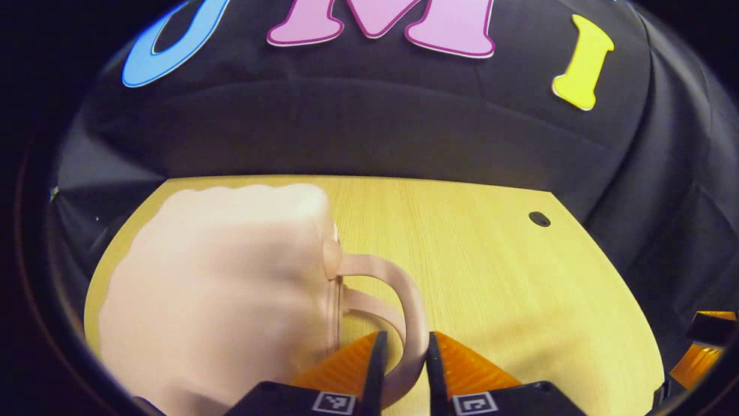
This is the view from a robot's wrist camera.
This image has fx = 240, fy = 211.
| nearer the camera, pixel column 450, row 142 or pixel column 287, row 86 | pixel column 287, row 86 |
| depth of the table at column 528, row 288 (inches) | 10.9 |
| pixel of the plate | can't see any plate |
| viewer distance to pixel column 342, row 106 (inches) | 13.3 |
